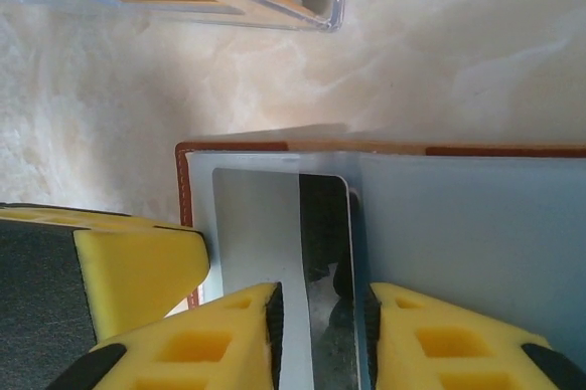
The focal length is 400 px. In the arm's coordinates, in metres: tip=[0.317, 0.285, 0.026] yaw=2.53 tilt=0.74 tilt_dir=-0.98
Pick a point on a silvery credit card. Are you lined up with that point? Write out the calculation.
Silvery credit card: pixel (252, 230)
Where the gripper would land if it went straight down: (350, 285)
Offset right in the image ≈ -0.037 m
Offset up in the image ≈ 0.004 m
Image right, in the arm's axes = (cos(yaw), sin(yaw)) = (cos(2.53), sin(2.53)) = (-0.819, 0.574)
Image up, in the arm's axes = (-sin(yaw), cos(yaw)) = (-0.574, -0.819)
Move = offset right × image right + offset up × image up = -0.037 × (-0.819, 0.574) + 0.004 × (-0.574, -0.819) = (0.028, -0.025) m
New position = tip + move = (0.317, 0.285) + (0.028, -0.025) = (0.345, 0.260) m
Length of the move = √(0.028² + (-0.025)²) = 0.038 m
Lined up (within 0.02 m)? 0.038 ≥ 0.02, so no
